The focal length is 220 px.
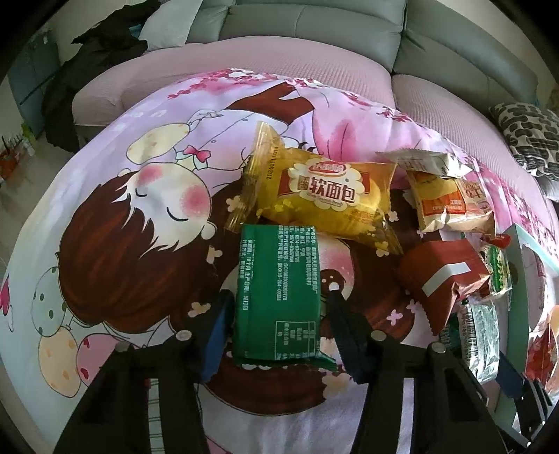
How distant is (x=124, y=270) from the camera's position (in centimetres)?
11.4

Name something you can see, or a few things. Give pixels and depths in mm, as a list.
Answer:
- pink ottoman (226, 63): 339 mm
- green snack pack (277, 290): 98 mm
- yellow bread bag (324, 195): 104 mm

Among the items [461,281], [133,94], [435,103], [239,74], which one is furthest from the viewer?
[133,94]

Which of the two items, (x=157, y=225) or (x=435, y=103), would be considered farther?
(x=435, y=103)

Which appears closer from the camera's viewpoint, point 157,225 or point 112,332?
point 112,332

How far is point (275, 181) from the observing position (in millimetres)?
108

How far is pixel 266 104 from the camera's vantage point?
0.656 ft

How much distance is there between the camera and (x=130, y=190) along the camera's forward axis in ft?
0.46

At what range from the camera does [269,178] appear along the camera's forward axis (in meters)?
0.11

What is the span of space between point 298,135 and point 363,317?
157mm

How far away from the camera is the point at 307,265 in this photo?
0.10m

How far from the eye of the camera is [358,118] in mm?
205

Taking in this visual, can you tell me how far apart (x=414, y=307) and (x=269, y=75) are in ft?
1.18

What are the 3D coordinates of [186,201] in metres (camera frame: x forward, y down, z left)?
(0.141, -0.028, 0.065)

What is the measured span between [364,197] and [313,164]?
0.03 metres

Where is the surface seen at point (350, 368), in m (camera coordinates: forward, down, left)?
(0.071, 0.051, -0.028)

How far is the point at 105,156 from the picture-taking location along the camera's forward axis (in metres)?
0.16

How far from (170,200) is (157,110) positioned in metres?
0.16
